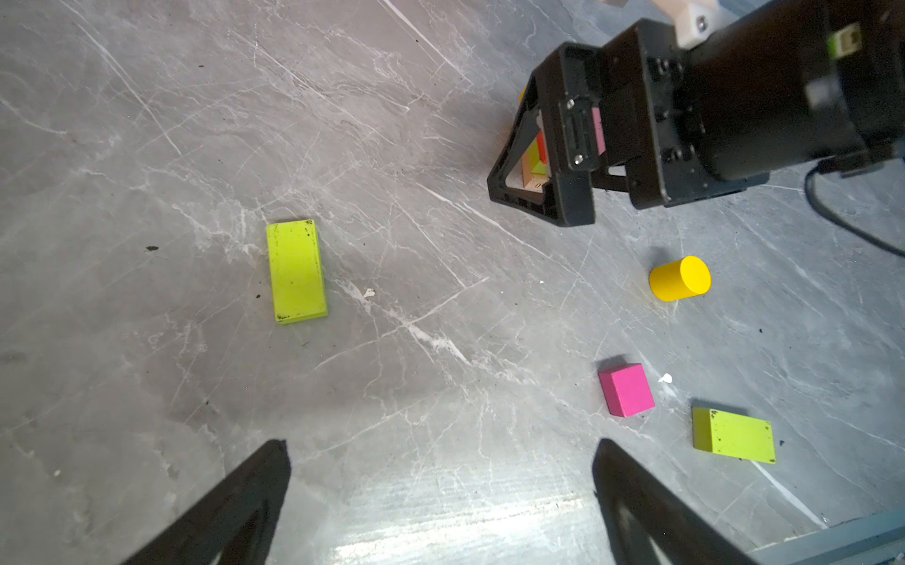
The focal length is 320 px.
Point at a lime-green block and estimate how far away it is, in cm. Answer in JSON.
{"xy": [295, 271], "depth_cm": 20.4}
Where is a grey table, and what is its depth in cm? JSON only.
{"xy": [147, 123], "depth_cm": 22.0}
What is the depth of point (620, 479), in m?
0.082
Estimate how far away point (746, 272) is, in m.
0.311
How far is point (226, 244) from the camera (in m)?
0.213
